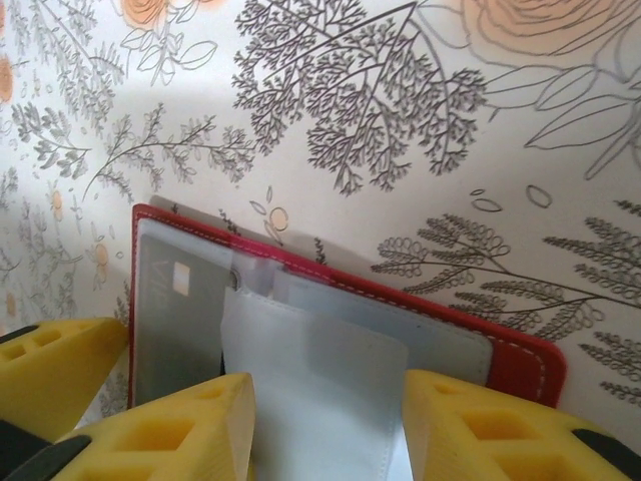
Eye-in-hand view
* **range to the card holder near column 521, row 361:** 82 mm
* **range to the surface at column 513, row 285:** 83 mm
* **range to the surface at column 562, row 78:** 74 mm
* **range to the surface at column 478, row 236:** 87 mm
